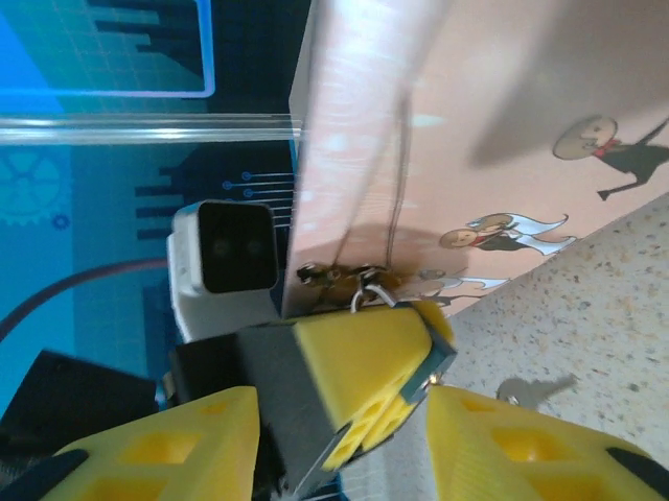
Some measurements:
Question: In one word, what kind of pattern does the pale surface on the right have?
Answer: Speckled

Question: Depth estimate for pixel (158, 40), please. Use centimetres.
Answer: about 61.1 centimetres

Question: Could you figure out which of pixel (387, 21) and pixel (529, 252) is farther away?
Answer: pixel (529, 252)

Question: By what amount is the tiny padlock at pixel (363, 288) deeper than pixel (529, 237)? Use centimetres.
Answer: about 2.9 centimetres

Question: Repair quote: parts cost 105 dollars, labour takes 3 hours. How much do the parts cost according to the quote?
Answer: 105 dollars

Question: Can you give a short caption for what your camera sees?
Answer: Yellow gripper parts are close to the metal latch of a pink box decorated with cartoon figures.

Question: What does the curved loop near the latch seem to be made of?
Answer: It seems to be made of shiny silver metal.

